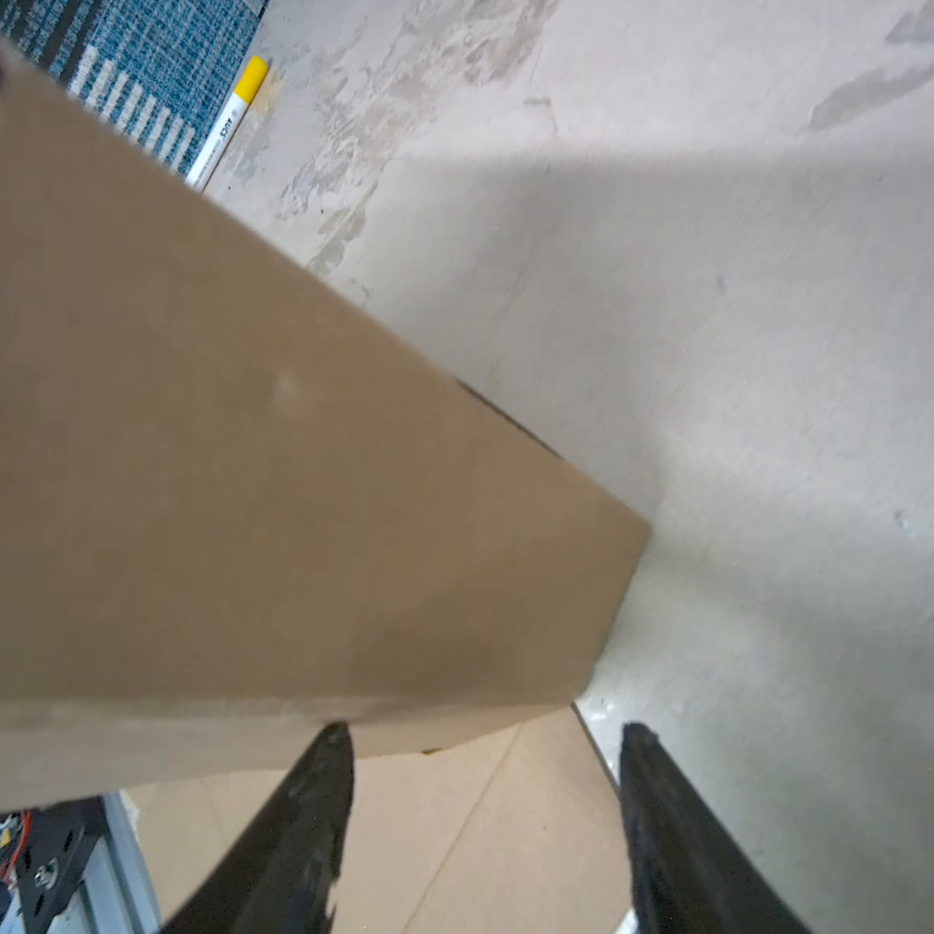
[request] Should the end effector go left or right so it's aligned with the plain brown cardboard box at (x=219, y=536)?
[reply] The side of the gripper that the plain brown cardboard box at (x=219, y=536) is on is the left.
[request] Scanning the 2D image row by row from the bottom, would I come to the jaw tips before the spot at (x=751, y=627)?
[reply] Yes.
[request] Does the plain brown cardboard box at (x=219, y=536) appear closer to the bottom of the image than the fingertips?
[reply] No.
